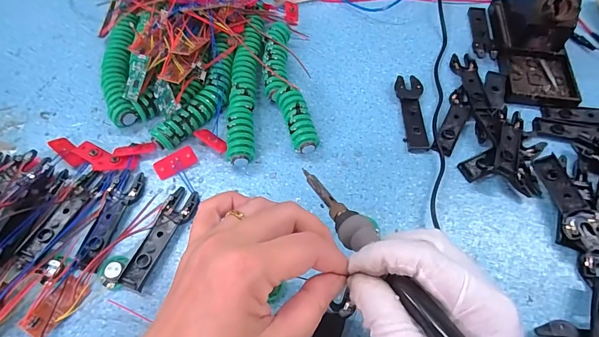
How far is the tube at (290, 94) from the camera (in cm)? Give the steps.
Edge pixels: (271, 24), (305, 153)
True size ≈ 14.1 cm
Apparent size = √((305 - 271)² + (153 - 24)²) = 133 px
Focal length ≈ 370 px
Depth = focal length × true size / apparent size = 370 × 14.1 / 133 = 39.2 cm
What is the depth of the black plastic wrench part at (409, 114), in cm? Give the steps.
Edge pixels: (410, 75), (419, 152)
True size ≈ 8.1 cm
Apparent size = √((419 - 410)² + (152 - 75)²) = 78 px
Depth = focal length × true size / apparent size = 370 × 8.1 / 78 = 38.4 cm
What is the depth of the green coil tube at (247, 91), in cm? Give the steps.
Edge pixels: (250, 17), (239, 165)
True size ≈ 15.7 cm
Apparent size = √((250 - 239)² + (165 - 17)²) = 148 px
Depth = focal length × true size / apparent size = 370 × 15.7 / 148 = 39.2 cm
